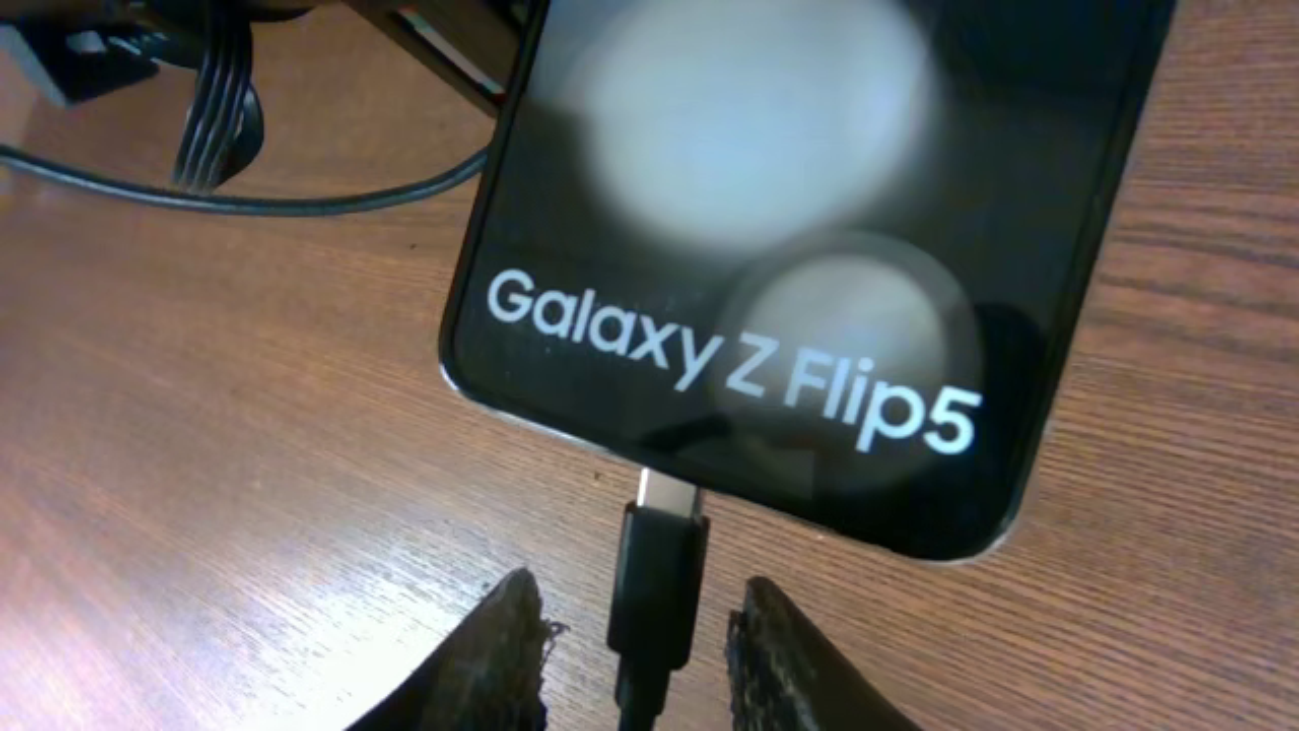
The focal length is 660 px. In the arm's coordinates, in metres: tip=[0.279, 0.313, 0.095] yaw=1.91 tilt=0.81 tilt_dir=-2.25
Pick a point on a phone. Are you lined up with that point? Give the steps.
Phone: pixel (800, 179)
Going straight down, the gripper lands at: (827, 566)
Error right in the picture ≈ 0.031 m (measured parallel to the ground, though from here the point appears left of the landing spot)
Error up in the picture ≈ 0.049 m
Picture right, in the arm's axes = (cos(yaw), sin(yaw)) = (cos(1.91), sin(1.91)) = (-0.333, 0.943)
Picture up, in the arm's axes = (-sin(yaw), cos(yaw)) = (-0.943, -0.333)
Move = error right * picture right + error up * picture up = 0.031 * (-0.333, 0.943) + 0.049 * (-0.943, -0.333) = (-0.057, 0.013) m
Target = tip + move = (0.279, 0.313) + (-0.057, 0.013) = (0.222, 0.326) m
Length of the move = sqrt((-0.057)^2 + 0.013^2) = 0.058 m
Lined up (within 0.02 m)? 0.058 >= 0.02, so no
